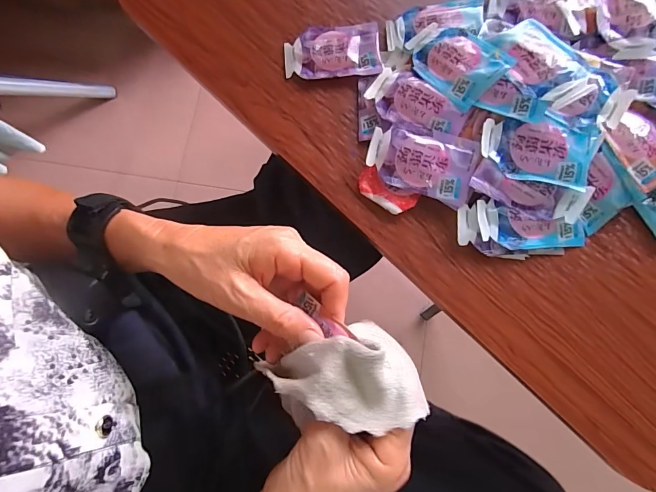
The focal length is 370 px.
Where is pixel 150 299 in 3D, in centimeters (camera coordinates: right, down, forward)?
(-16.8, 5.1, 35.4)

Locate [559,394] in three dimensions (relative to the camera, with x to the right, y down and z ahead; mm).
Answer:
(160, 103, 257)

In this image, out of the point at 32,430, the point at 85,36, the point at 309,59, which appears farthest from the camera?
the point at 85,36

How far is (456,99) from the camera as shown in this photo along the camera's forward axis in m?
0.274

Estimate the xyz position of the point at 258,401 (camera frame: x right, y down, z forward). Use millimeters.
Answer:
(-75, 165, 397)

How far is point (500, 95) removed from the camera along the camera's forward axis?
26.6 cm

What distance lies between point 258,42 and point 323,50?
0.187ft

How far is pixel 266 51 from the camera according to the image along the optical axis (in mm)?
312

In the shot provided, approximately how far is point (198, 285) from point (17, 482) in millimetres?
123

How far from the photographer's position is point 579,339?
10.38 inches

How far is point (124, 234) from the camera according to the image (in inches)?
9.66

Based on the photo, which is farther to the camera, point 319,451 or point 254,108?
point 254,108

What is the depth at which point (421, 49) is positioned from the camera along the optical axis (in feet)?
0.962

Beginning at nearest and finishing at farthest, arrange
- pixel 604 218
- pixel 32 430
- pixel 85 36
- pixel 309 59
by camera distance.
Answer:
pixel 32 430 < pixel 604 218 < pixel 309 59 < pixel 85 36

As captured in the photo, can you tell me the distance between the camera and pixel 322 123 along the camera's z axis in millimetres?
298

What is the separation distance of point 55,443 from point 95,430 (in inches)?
0.89

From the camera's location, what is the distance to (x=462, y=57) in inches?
10.92

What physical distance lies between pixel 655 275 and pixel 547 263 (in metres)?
0.076

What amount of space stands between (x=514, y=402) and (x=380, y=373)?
0.515 meters

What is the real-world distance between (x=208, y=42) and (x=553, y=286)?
0.332 metres

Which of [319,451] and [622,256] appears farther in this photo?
[622,256]

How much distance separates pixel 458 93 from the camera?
27.3 cm

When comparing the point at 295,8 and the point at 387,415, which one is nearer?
the point at 387,415
